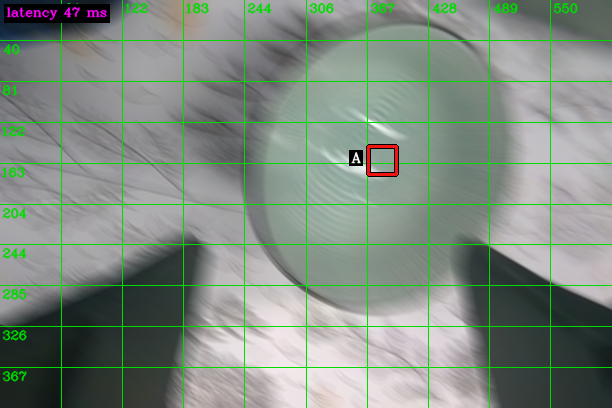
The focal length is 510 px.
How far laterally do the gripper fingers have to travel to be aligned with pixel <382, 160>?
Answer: Looks like 0.02 metres right.
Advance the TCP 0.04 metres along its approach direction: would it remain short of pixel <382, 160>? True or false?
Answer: True
